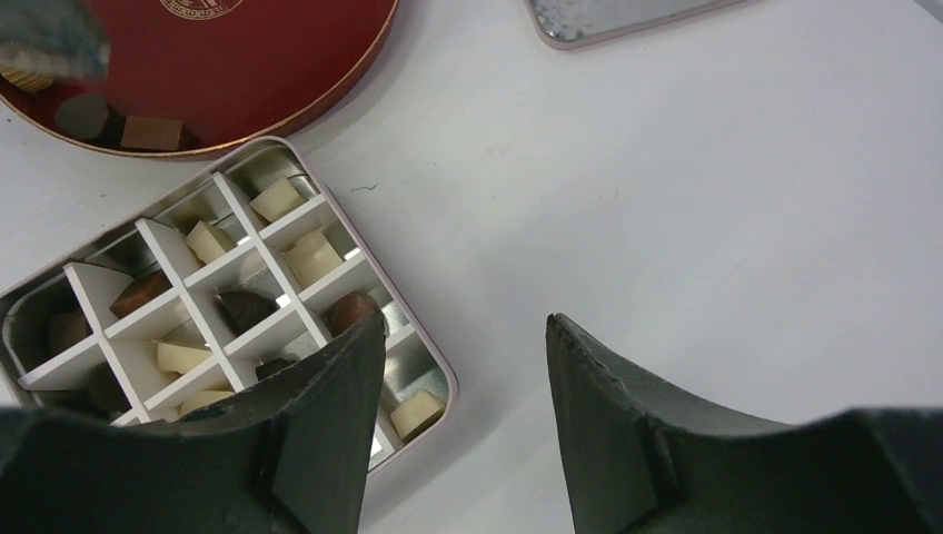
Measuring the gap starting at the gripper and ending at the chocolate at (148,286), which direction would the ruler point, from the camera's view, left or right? left
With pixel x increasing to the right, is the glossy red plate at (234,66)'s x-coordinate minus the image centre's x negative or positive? negative
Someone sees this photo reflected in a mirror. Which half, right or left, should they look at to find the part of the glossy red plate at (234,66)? right
